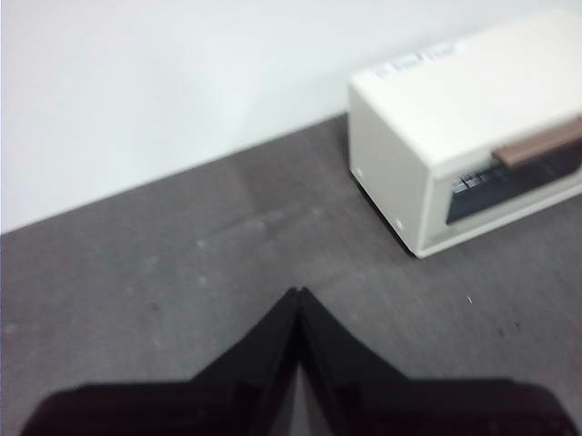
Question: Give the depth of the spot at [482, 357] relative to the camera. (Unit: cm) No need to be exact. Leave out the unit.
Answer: 51

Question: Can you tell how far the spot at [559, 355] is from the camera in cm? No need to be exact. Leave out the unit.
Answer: 50

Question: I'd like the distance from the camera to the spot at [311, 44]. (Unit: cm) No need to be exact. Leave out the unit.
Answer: 73

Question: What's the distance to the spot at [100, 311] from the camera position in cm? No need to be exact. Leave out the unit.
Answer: 62

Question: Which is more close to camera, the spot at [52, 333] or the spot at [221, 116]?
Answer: spot at [52, 333]

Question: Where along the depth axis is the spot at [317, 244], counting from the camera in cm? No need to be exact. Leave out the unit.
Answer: 65

